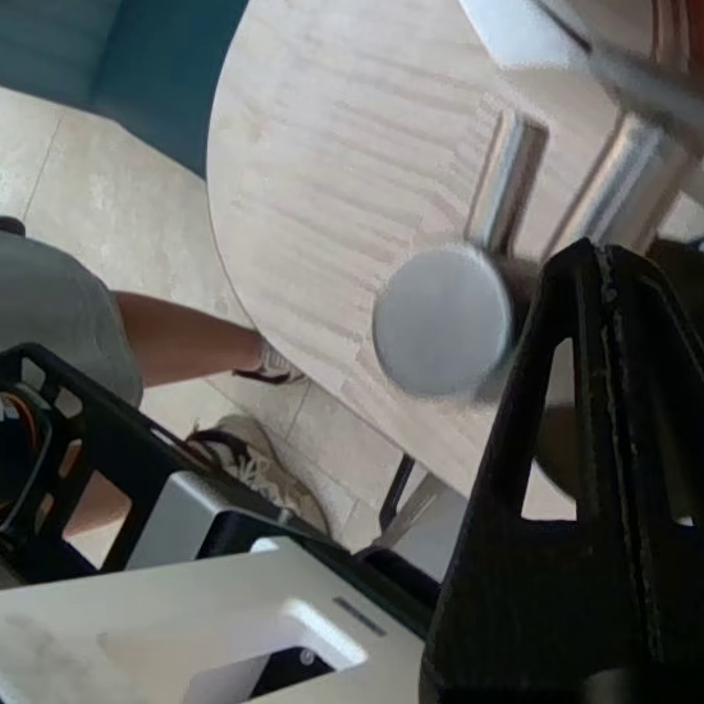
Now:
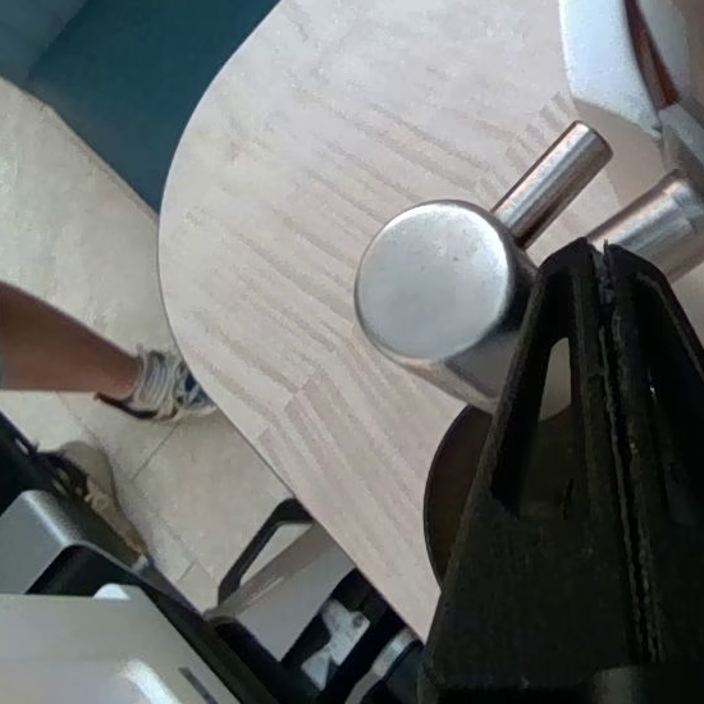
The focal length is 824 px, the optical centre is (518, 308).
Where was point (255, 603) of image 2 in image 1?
[415, 524]
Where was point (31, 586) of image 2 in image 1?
[198, 552]
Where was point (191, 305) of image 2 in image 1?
[257, 284]
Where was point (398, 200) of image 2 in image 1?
[410, 142]
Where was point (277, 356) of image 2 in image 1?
[340, 313]
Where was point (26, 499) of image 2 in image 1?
[175, 481]
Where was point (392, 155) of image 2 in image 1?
[395, 99]
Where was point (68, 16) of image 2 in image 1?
[105, 30]
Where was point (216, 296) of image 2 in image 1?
[276, 271]
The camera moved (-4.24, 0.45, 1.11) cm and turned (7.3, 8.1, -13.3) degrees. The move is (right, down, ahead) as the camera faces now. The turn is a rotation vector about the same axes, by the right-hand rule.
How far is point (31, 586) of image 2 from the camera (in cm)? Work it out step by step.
In image 1: (198, 552)
Lens distortion: small
With the camera's turn undone = (198, 552) rotated by (-7.3, -8.1, 13.3) degrees = (-30, 588)
Disparity in x = -30 − 31 = -61 px
Pixels from centre = -30 − 518 = -548 px
Depth = (focal length × move right − pixels from centre × move ahead) ÷ disparity = (824 × (-4.24) − (-548) × 1.11) ÷ (-61) = (-3493.76 − (-608.28)) ÷ (-61) = -2885.48 ÷ (-61) = 47.3 cm
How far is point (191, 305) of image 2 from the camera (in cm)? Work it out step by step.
In image 1: (257, 284)
Lens distortion: small
With the camera's turn undone = (257, 284) rotated by (-7.3, -8.1, 13.3) degrees = (124, 313)
Disparity in x = 124 − 191 = -67 px
Pixels from centre = 124 − 518 = -394 px
Depth = (focal length × move right − pixels from centre × move ahead) ÷ disparity = (824 × (-4.24) − (-394) × 1.11) ÷ (-67) = (-3493.76 − (-437.34)) ÷ (-67) = -3056.42 ÷ (-67) = 45.6 cm
